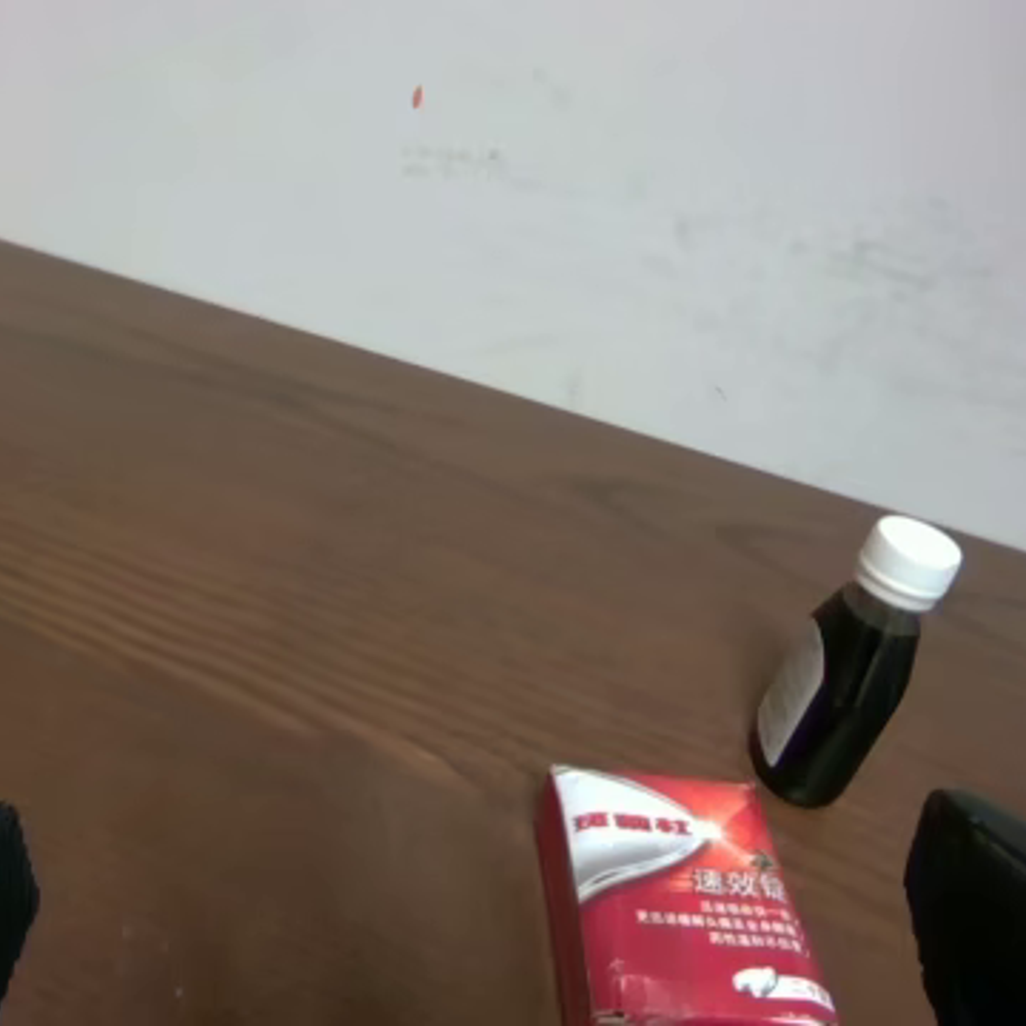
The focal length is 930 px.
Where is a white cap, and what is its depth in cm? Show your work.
Position in the image: (907, 557)
Edge pixels: (888, 603), (927, 526)
Span in pixels = sqrt((927 - 888)^2 + (603 - 526)^2) = 86 px
True span ≈ 2.9 cm
Depth = focal length * true span / span in pixels = 930 * 2.9 / 86 = 31.4 cm
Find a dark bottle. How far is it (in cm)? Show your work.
Position in the image: (845, 674)
Edge pixels: (775, 790), (936, 528)
Span in pixels = sqrt((936 - 775)^2 + (790 - 528)^2) = 308 px
True span ≈ 11.5 cm
Depth = focal length * true span / span in pixels = 930 * 11.5 / 308 = 34.7 cm
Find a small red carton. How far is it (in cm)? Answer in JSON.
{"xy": [679, 936], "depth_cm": 24.8}
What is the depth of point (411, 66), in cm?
54.3
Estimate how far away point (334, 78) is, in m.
0.558
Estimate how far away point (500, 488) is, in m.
0.514
